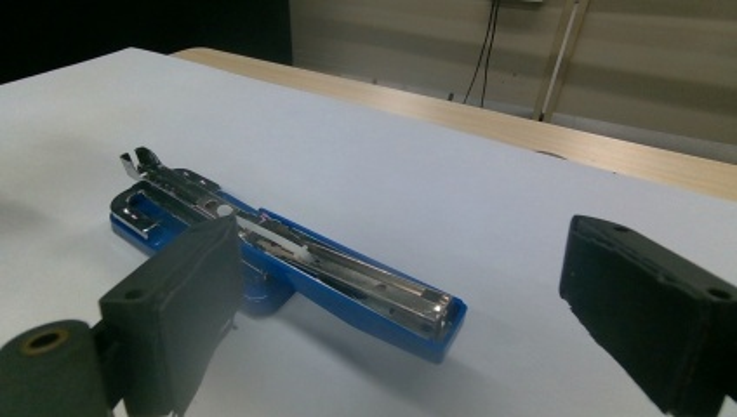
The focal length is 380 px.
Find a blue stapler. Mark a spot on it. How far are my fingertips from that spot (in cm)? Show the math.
Where the fingertips would meet: pixel (397, 230), depth: about 11.2 cm
Blue stapler: pixel (411, 315), depth: about 13.8 cm
Forward = object depth - fingertip depth = 13.8 - 11.2 = 2.6 cm
Right of the fingertips: about 0.7 cm
Down from the fingertips: about 3.3 cm
Distance = sqrt(forward^2 + right^2 + down^2) = sqrt(2.6^2 + 0.7^2 + 3.3^2) = 4.3 cm
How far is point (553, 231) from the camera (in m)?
0.225
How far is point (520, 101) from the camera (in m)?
1.328
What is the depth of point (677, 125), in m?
1.152
